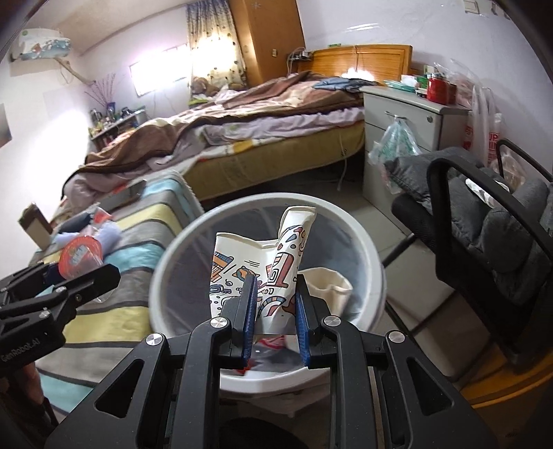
Q1. Which lies at the greater depth: point <401, 231> or point <340, 346>?
A1. That would be point <401, 231>.

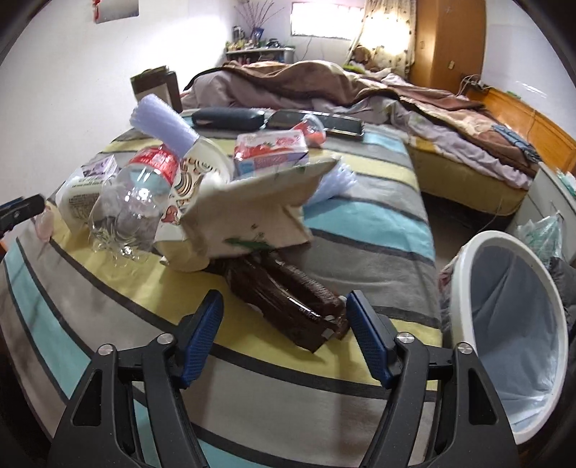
Q2. Which lies at the greater depth: point <415, 99> or point <157, 351>?
A2. That would be point <415, 99>.

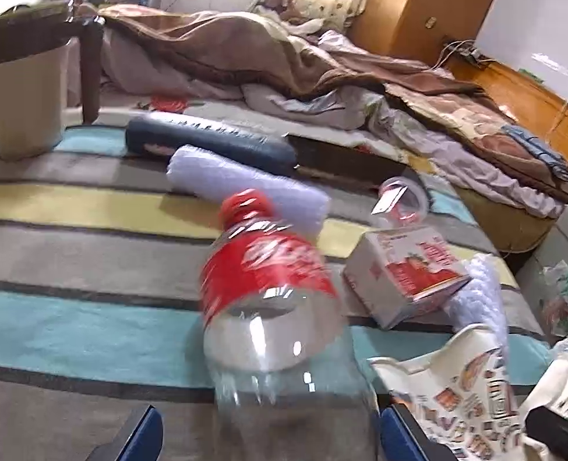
Q3. Which lies at the greater depth: point <344, 418> or point <487, 280>?
A3. That would be point <487, 280>.

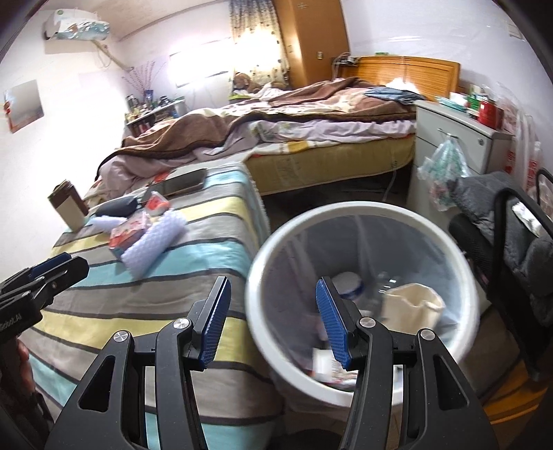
Q4. Which lies at the greater depth: point <150, 394> or point <195, 64>?
A4. That would be point <195, 64>.

